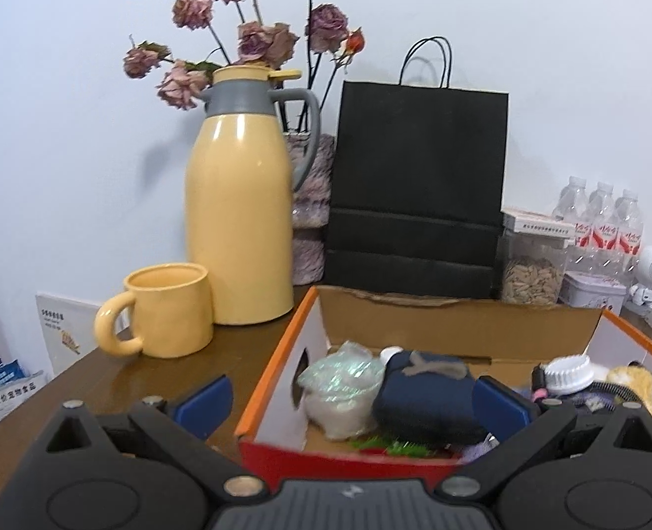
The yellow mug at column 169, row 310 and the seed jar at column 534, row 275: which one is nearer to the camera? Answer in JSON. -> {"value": "yellow mug"}
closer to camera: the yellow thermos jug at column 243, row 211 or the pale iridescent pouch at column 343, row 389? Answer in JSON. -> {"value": "pale iridescent pouch"}
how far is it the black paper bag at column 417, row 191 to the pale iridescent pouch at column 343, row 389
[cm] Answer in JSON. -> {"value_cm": 36.2}
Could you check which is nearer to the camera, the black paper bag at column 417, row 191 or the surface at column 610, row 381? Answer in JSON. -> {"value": "surface at column 610, row 381"}
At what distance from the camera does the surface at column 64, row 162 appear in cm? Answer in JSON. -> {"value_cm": 77.8}
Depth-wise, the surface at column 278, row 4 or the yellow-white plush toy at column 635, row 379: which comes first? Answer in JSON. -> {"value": "yellow-white plush toy at column 635, row 379"}
